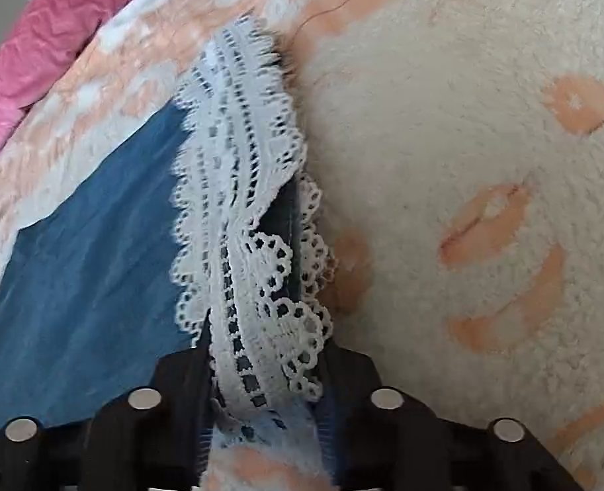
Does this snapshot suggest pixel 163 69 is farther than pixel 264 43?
Yes

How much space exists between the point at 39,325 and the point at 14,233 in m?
0.259

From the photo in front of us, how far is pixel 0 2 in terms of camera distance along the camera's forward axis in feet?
6.979

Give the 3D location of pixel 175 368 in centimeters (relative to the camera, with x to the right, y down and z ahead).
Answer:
(-2.9, 2.9, 8.8)

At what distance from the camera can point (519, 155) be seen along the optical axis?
10.2cm

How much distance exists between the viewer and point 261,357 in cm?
9.5

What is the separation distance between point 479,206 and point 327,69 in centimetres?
10.7

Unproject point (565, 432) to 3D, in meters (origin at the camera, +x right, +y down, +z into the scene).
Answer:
(0.061, 0.042, 0.071)

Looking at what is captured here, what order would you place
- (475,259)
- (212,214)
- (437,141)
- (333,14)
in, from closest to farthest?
(475,259) < (437,141) < (212,214) < (333,14)

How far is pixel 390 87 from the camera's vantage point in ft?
0.477

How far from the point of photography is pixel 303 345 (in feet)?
0.311

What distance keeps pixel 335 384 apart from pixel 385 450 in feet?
0.063

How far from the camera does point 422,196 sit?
11.5 centimetres

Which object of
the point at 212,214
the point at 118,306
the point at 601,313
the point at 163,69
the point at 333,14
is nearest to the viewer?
the point at 601,313

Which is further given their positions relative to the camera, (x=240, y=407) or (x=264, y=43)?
(x=264, y=43)

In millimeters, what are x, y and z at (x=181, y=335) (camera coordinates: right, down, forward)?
(-44, 34, 144)

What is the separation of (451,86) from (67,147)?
1.410ft

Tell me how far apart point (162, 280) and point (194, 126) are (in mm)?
79

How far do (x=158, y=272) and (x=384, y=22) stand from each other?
15.5 cm

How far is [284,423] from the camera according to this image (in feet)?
0.335

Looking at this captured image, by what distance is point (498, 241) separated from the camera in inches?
3.80

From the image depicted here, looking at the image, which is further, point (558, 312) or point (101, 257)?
point (101, 257)

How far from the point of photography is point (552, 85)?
104 mm
